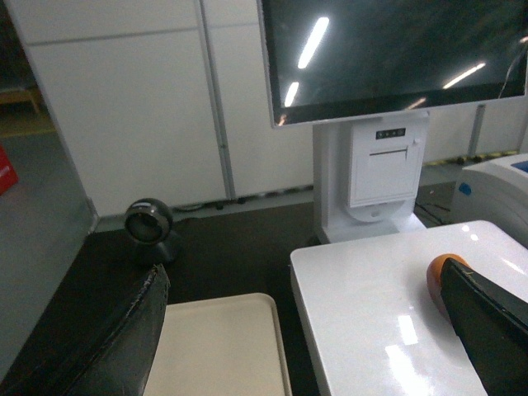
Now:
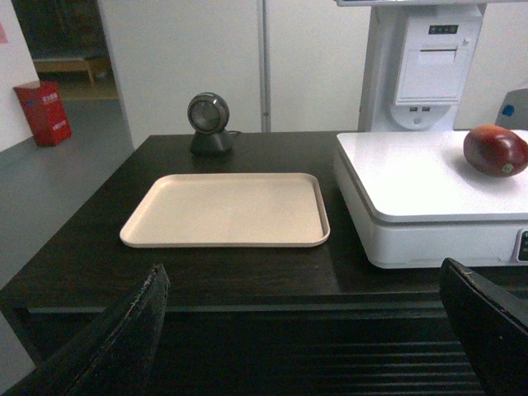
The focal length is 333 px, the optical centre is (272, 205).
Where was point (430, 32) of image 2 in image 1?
[377, 137]
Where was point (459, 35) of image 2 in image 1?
[407, 136]
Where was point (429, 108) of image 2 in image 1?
[385, 203]
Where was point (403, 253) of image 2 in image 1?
out of view
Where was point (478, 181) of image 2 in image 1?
[445, 336]
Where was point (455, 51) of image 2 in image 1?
[406, 151]
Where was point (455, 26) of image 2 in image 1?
[403, 129]
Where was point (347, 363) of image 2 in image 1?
out of view
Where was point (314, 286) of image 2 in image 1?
out of view
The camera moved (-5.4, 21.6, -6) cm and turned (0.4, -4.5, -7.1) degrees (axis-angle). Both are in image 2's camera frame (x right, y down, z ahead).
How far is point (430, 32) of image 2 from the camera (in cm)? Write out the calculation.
Match in image 1: (377, 137)
Lens distortion: small
Corrected for the turn = (377, 137) rotated by (-0.4, 4.5, 7.1) degrees = (414, 153)
Shift in y = 153 - 32 = 121 px
Pixels from centre = 153 - 205 = -52 px
Depth = (focal length · move down - pixels from centre · move ahead) / shift = (333 · 21.6 - (-52) · (-6)) / 121 = (7192.8 - 312) / 121 = 6880.8 / 121 = 56.9 cm
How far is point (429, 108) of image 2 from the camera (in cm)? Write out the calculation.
Match in image 1: (385, 203)
Lens distortion: small
Corrected for the turn = (385, 203) rotated by (-0.4, 4.5, 7.1) degrees = (414, 221)
Shift in y = 221 - 108 = 113 px
Pixels from centre = 221 - 205 = 16 px
Depth = (focal length · move down - pixels from centre · move ahead) / shift = (333 · 21.6 - 16 · (-6)) / 113 = (7192.8 - (-96)) / 113 = 7288.8 / 113 = 64.5 cm
